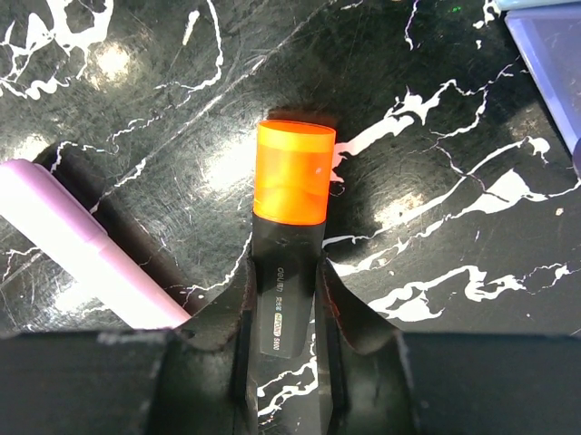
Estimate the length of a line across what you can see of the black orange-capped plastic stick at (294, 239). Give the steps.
True size ≈ 2.6 cm
Opposite edges: (252, 235), (321, 243)
Apparent size = √((321 − 252)² + (243 − 235)²) = 69 px
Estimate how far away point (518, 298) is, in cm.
15.1
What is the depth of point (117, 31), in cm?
11.8
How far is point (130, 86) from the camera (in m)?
0.126
